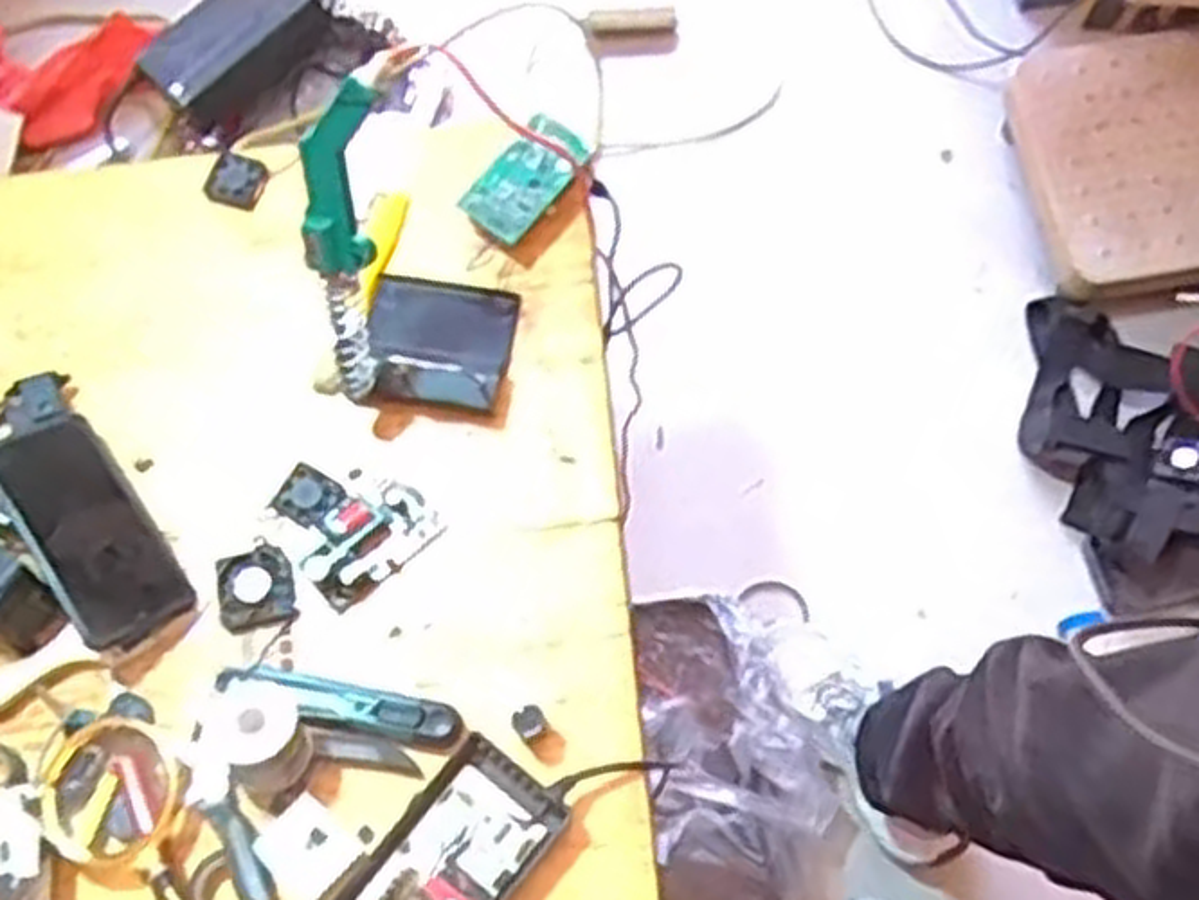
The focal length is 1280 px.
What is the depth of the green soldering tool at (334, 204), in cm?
80.6
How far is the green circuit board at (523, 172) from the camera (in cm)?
94.5
